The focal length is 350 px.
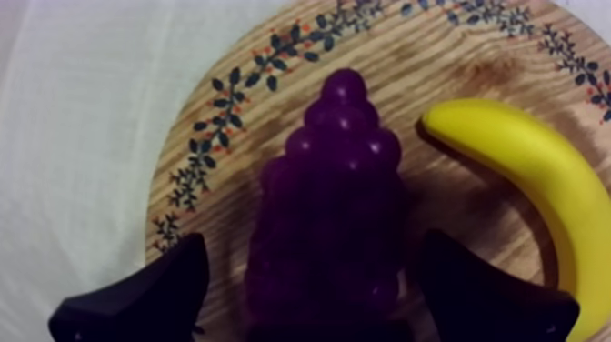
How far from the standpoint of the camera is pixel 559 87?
143 mm

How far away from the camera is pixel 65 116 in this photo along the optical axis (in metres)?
0.224

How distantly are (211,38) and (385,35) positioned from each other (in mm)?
102

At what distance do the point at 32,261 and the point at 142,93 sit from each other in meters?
0.193

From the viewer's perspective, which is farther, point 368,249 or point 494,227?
point 494,227

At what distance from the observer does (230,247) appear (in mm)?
185

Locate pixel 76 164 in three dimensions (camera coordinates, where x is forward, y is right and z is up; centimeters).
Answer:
(22.0, -16.9, 0.7)

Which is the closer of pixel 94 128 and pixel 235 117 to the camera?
pixel 235 117

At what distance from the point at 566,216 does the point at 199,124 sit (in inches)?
7.29

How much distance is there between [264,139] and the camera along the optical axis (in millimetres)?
179

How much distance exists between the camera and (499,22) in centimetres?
14.8

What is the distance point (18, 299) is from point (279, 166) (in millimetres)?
322

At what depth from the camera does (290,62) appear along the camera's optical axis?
17.3cm

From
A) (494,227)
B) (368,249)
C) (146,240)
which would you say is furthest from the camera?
(146,240)

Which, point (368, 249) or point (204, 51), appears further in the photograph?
point (204, 51)

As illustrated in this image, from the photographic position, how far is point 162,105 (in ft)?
0.663

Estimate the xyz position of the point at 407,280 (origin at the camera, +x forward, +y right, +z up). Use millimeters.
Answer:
(170, 53, -55)

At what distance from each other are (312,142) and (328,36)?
0.065m

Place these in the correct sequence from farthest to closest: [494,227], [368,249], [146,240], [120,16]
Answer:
[120,16]
[146,240]
[494,227]
[368,249]

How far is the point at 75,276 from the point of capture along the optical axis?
223mm

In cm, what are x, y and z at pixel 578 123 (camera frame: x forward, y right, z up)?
(14.2, 14.3, 2.7)

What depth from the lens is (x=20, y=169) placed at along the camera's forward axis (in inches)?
9.42

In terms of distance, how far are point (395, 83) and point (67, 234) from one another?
0.252 m
